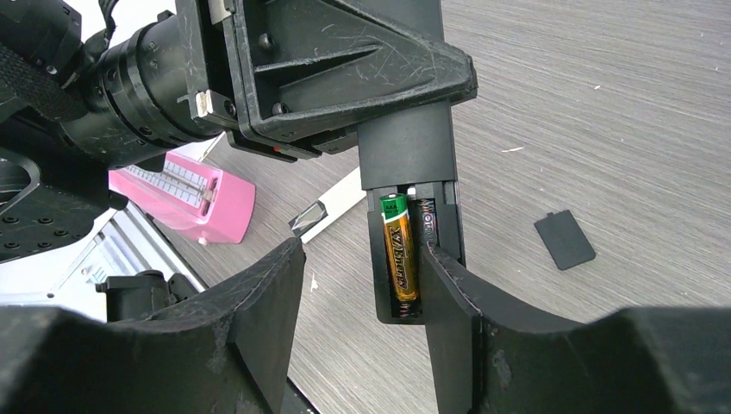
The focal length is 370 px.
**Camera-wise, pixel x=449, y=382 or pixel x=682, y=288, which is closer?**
It's pixel x=449, y=382.

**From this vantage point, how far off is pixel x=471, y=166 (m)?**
Maybe 0.455 m.

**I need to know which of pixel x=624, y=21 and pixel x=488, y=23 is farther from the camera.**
Pixel x=488, y=23 is further away.

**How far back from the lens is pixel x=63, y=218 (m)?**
It's about 0.205 m away.

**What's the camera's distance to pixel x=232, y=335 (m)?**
Roughly 0.071 m from the viewpoint.

